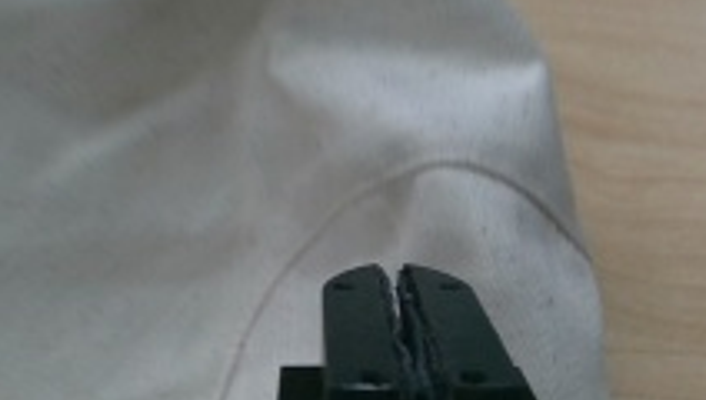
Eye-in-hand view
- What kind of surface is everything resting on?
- A light wood-grain surface.
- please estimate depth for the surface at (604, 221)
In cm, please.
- 18.1 cm
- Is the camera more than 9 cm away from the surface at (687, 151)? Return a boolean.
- true
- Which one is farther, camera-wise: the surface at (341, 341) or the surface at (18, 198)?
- the surface at (18, 198)
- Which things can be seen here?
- A pale fabric item with a curved seam, a black gripper and a light wood-grain surface.
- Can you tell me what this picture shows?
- A dark two-fingered gripper is held over a pale, off-white piece of fabric with a curved seam, lying on a light wood-grain surface.
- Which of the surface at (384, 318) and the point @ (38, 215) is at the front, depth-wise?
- the surface at (384, 318)
